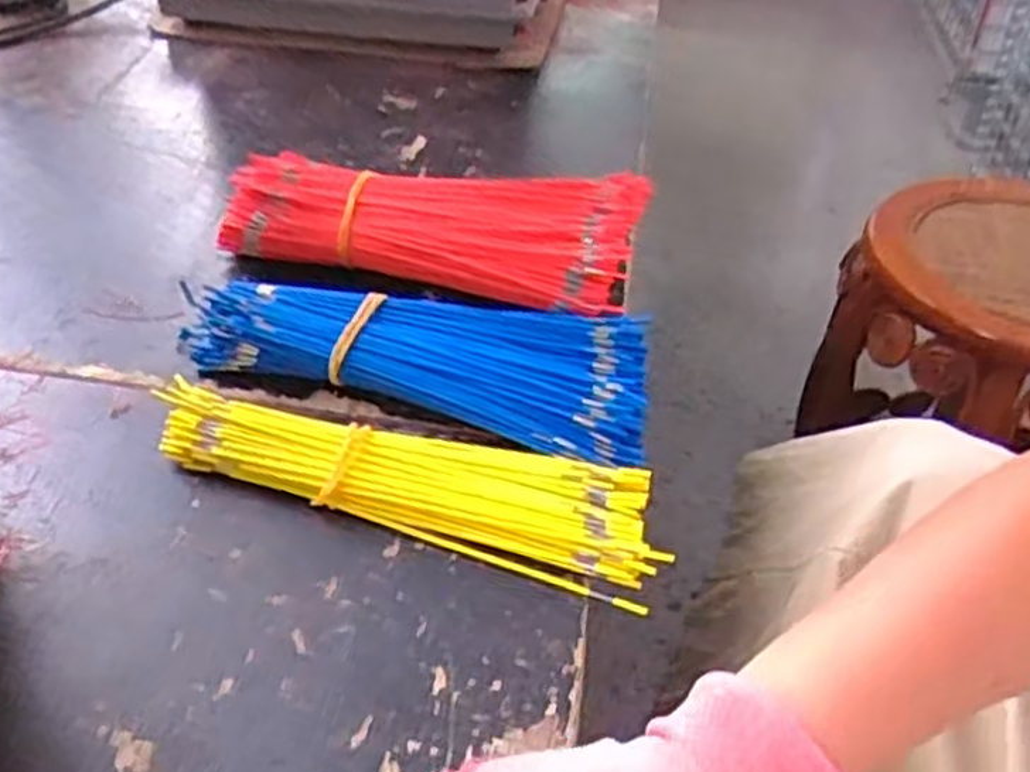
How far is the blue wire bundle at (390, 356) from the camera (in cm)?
54.3
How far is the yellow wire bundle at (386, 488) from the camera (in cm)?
47.9
